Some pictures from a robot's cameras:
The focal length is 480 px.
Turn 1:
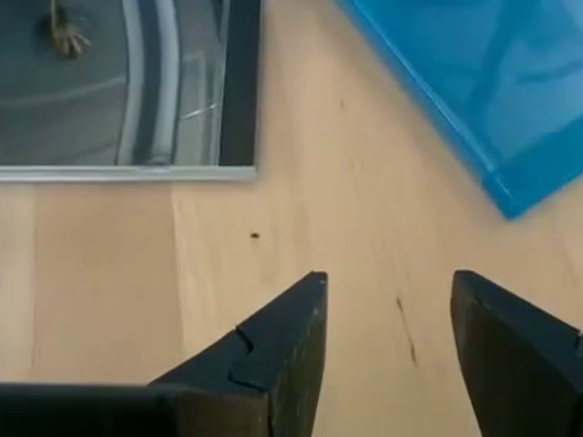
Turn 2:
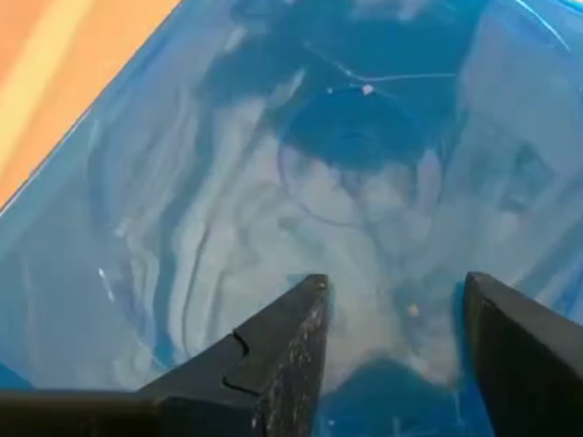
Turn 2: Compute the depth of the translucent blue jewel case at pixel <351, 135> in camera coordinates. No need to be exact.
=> I'd say 5 inches.
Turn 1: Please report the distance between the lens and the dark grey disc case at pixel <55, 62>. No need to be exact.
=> 8 inches.
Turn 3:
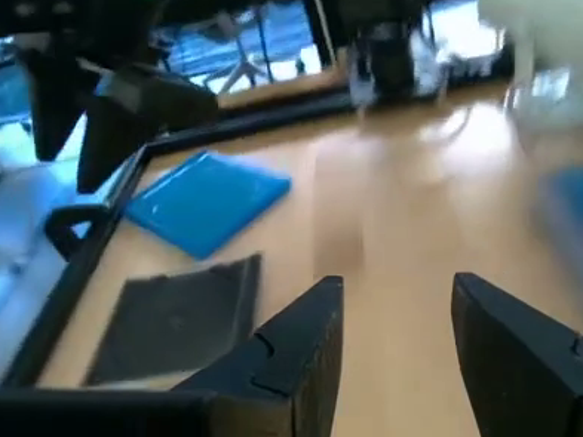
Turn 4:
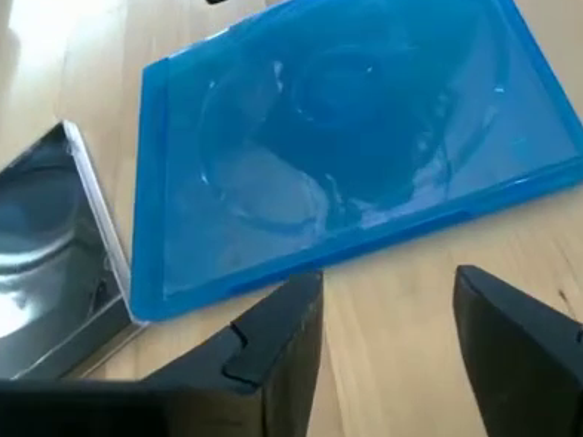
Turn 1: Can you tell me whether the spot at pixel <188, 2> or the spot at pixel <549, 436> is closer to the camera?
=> Closer: the spot at pixel <549, 436>
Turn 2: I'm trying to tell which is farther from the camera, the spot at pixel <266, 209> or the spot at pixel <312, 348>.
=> It would be the spot at pixel <266, 209>.
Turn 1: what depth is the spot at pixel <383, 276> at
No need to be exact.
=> Approximately 7 inches.
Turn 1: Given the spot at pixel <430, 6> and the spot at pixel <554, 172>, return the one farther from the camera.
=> The farther one is the spot at pixel <430, 6>.
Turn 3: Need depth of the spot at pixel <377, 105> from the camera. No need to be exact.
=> About 25 inches from the camera.
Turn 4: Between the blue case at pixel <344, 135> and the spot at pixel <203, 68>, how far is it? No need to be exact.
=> They're about 4 inches apart.
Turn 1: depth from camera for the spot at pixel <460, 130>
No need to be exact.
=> About 7 inches.
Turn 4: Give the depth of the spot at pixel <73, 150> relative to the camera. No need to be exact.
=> Estimated at 11 inches.
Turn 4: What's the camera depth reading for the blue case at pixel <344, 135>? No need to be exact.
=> It's 8 inches away.
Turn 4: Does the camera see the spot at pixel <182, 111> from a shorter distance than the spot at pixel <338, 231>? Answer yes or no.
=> No
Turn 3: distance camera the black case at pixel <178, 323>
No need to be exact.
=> The depth is 17 inches.
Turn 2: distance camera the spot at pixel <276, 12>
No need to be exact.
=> Looks like 6 inches.
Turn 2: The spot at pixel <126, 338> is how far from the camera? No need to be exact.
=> Looks like 5 inches.
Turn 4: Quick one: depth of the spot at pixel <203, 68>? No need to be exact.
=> Around 10 inches.
